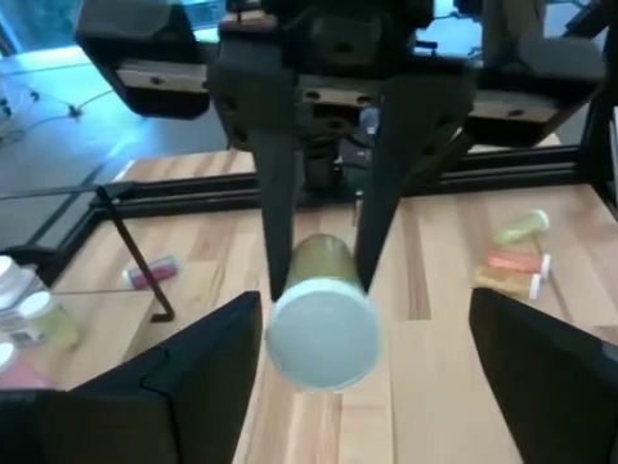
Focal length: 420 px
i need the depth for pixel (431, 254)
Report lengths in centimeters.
48.9
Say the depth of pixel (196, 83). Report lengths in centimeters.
16.9
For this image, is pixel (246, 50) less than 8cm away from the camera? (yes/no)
no
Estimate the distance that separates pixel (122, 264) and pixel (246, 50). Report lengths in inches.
19.8
